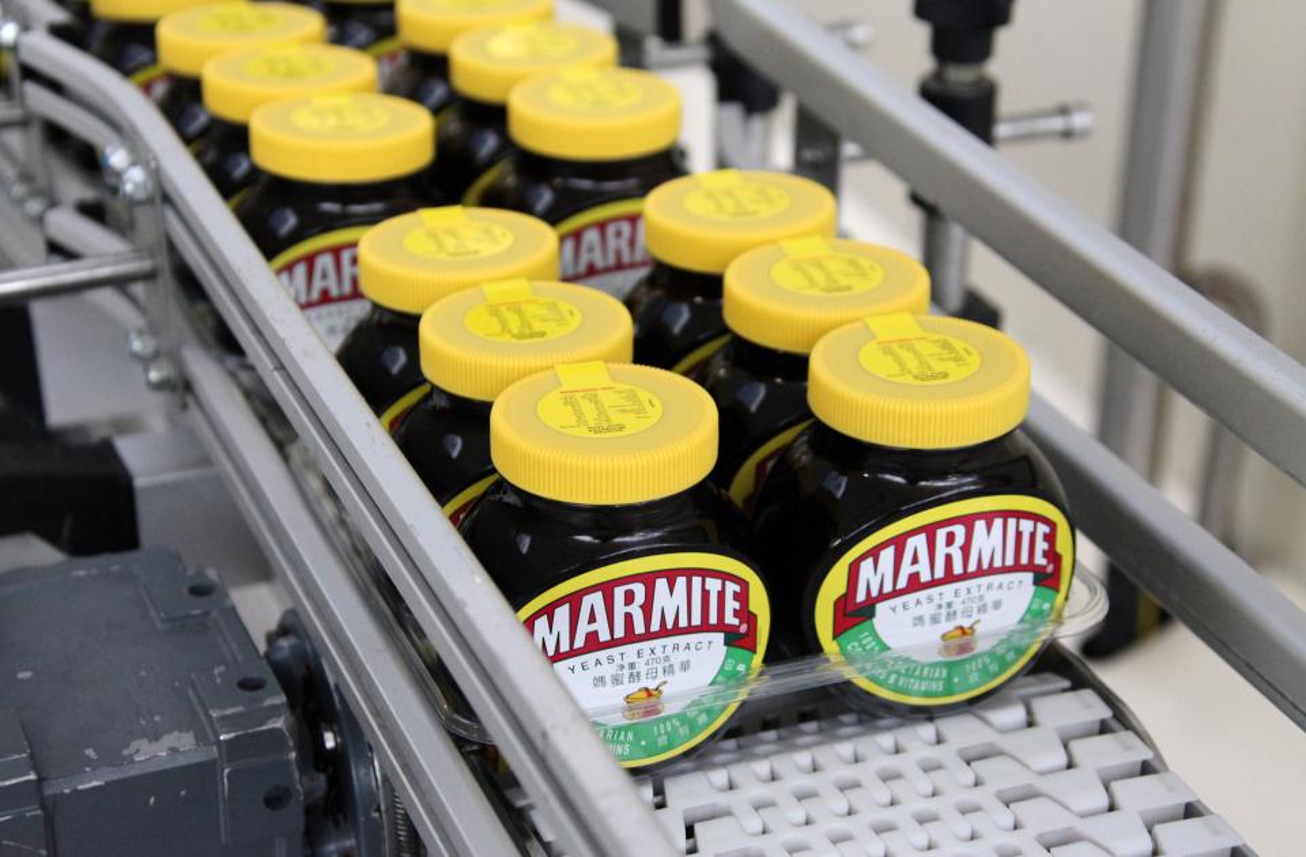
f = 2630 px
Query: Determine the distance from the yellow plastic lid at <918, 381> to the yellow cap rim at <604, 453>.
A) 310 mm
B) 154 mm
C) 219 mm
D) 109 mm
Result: D
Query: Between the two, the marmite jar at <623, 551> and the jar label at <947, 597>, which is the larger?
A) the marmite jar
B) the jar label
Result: A
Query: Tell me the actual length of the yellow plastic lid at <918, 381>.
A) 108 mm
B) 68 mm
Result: B
